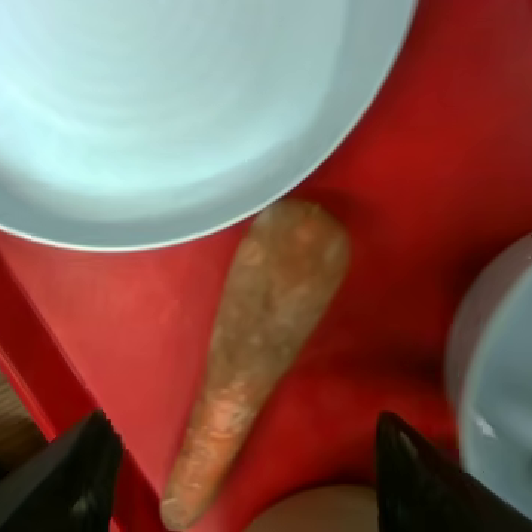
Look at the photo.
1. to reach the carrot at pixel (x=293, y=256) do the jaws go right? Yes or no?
Yes
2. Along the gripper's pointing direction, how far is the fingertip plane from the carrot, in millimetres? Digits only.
57
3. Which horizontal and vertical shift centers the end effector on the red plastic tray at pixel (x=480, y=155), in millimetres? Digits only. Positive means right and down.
[80, -35]
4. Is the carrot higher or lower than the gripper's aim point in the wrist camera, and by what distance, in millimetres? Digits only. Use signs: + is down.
-13
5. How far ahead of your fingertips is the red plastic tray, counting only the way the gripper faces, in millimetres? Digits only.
91
